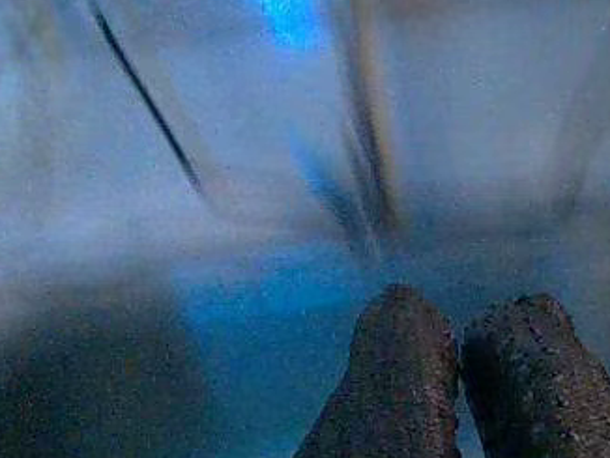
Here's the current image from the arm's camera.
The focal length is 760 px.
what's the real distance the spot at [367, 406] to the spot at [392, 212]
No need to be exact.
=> 49 centimeters or so.
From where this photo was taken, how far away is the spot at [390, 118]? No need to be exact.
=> It's about 61 centimeters away.
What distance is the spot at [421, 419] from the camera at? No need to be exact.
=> I'd estimate 7 centimeters.
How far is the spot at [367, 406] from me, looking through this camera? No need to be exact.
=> The camera is 7 centimeters from the spot at [367, 406].
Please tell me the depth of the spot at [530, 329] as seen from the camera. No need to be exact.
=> 9 centimeters or so.
